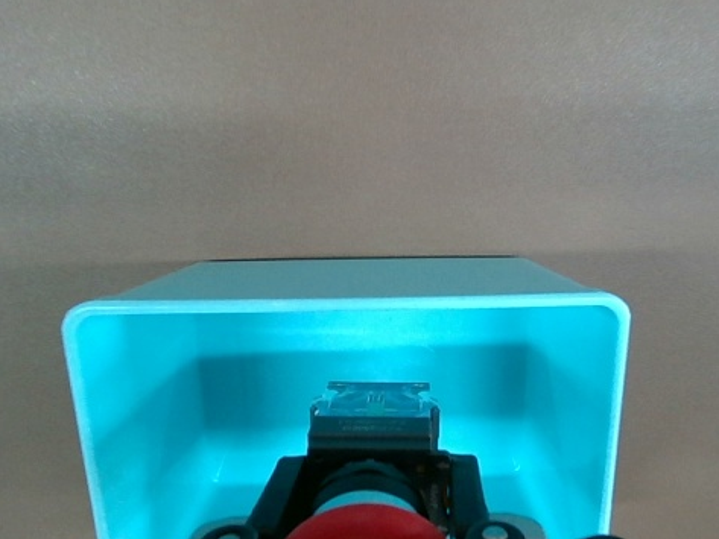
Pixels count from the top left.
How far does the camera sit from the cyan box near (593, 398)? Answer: 16.4 centimetres from the camera.
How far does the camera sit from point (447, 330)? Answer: 22.5 centimetres from the camera.
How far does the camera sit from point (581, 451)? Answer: 17.5 centimetres from the camera.
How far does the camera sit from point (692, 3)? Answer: 19.2 centimetres from the camera.
